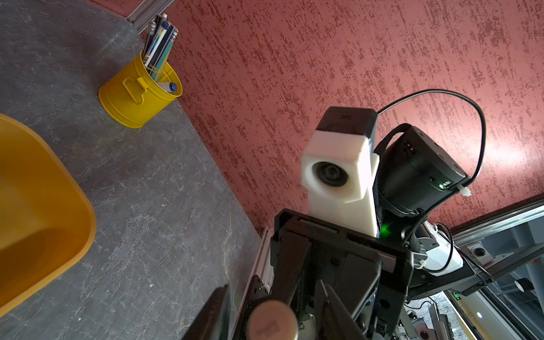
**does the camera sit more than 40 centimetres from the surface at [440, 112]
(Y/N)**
Y.

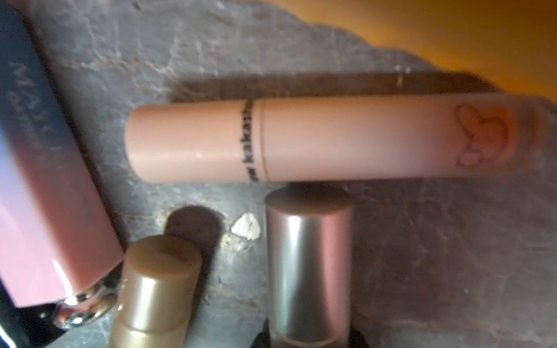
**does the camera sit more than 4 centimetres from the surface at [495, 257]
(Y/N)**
Y.

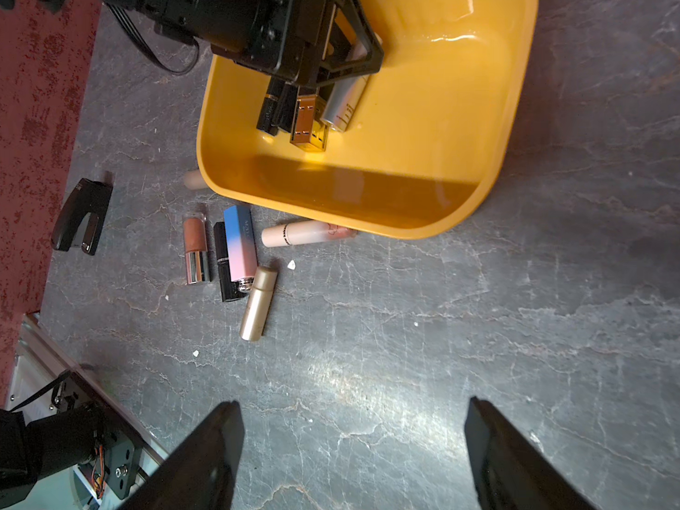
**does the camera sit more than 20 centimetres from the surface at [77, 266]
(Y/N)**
Y.

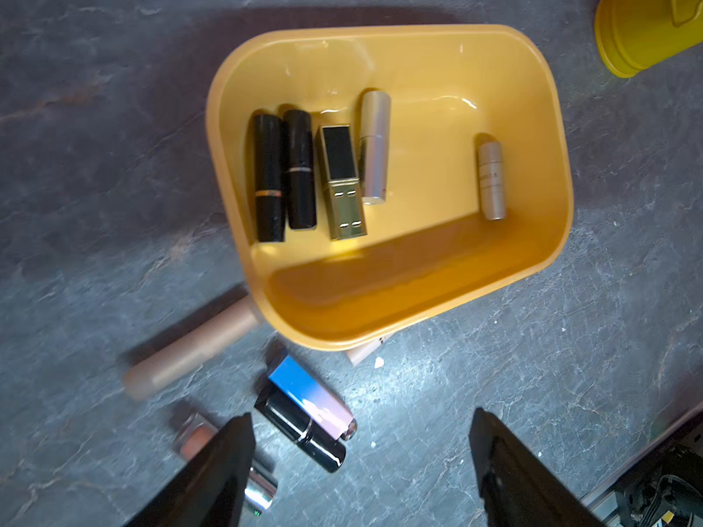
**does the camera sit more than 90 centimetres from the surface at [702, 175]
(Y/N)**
N.

